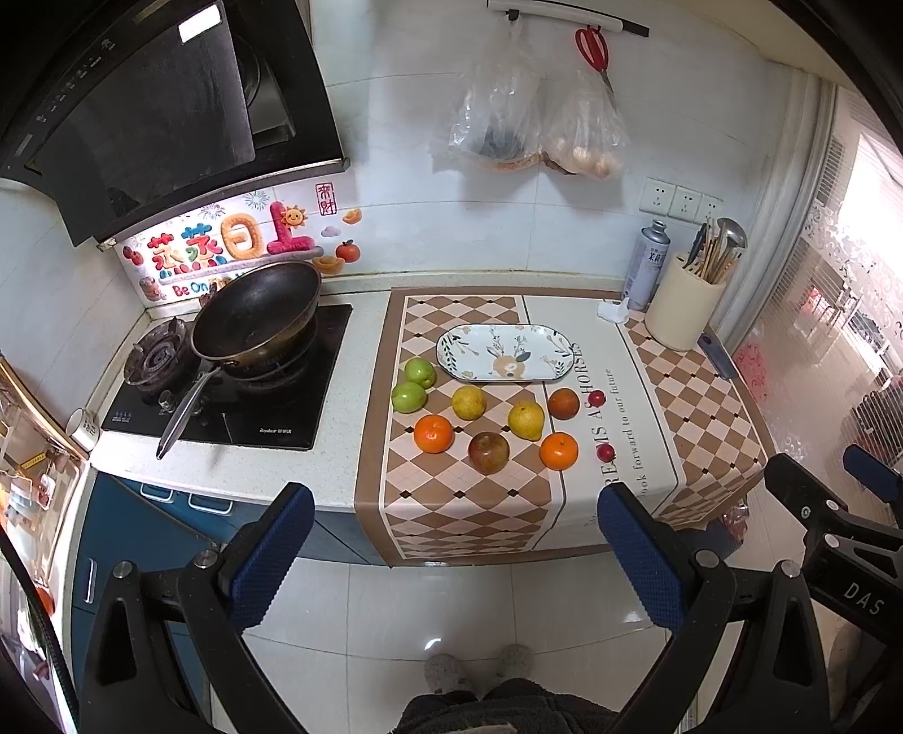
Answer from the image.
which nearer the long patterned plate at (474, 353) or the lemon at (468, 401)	the lemon
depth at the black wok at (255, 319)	69.0 cm
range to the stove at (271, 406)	61.4 cm
